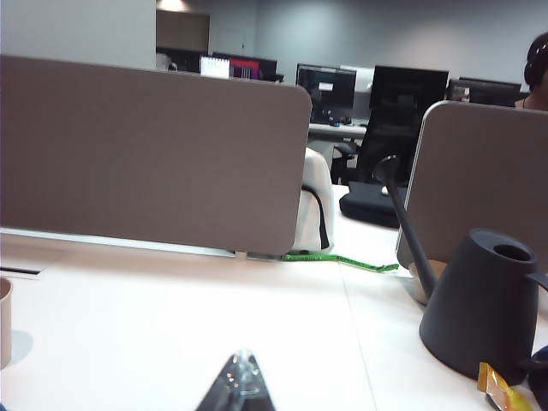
### Figure out whether the surface at (31, 301) or the surface at (388, 241) is nearer the camera. Tell me briefly.
The surface at (31, 301), it seems.

### Figure out whether the surface at (154, 169) or the surface at (27, 19) is nearer the camera. Tell me briefly.
The surface at (154, 169), it seems.

### please estimate depth for the surface at (378, 164)
Tell me briefly.
27.7 inches, roughly.

### please estimate depth for the surface at (1, 139)
Tell me briefly.
I'd estimate 27.9 inches.

### Along the viewing direction, how far away is the surface at (322, 169)? Tell me briefly.
Roughly 31.3 inches.

### In three-dimensional space, how far apart are the surface at (1, 139) and the surface at (27, 19)? Tell me briefly.
My estimate is 27.6 inches.

